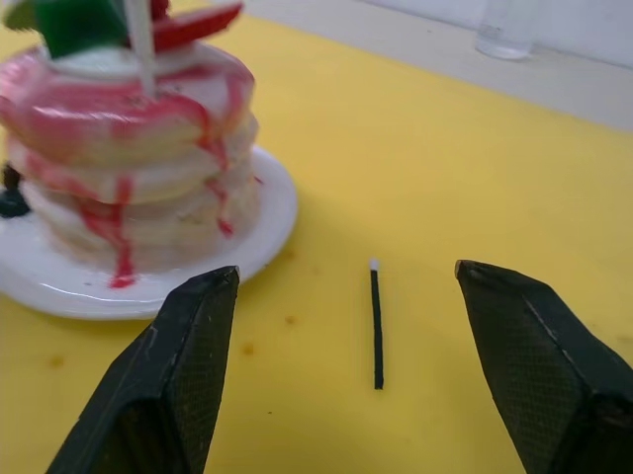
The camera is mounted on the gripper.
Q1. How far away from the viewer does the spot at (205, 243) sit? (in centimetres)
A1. 13.5 cm

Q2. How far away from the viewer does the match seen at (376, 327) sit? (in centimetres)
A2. 13.6 cm

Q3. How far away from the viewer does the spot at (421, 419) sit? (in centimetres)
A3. 11.4 cm

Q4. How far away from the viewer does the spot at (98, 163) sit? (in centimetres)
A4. 10.6 cm

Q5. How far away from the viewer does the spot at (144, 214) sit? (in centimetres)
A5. 12.0 cm

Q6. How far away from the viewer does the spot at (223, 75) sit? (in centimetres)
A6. 12.0 cm

